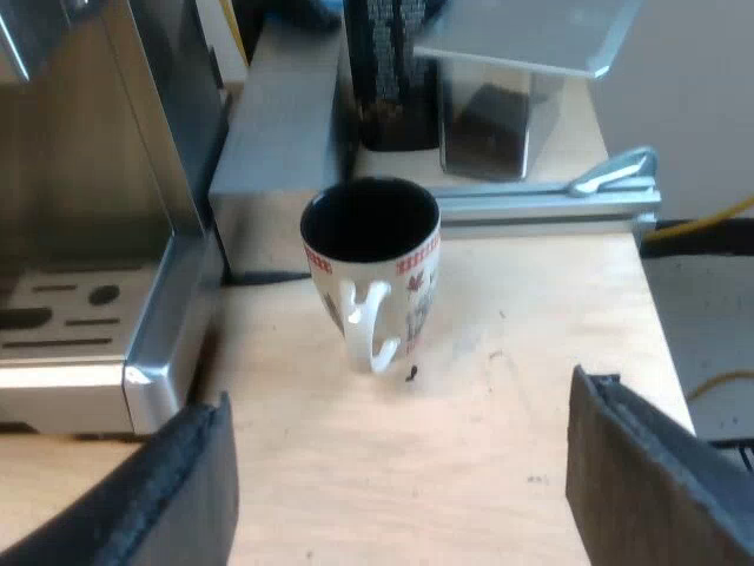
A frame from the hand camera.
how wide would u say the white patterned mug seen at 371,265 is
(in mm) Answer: roughly 75mm
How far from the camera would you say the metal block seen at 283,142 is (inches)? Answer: roughly 20.8in
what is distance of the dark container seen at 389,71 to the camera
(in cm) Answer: roughly 59.0cm
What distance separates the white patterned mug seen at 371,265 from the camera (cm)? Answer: roughly 39.5cm
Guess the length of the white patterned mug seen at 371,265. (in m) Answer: roughly 0.120m
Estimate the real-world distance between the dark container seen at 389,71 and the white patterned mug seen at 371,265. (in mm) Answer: roughly 257mm
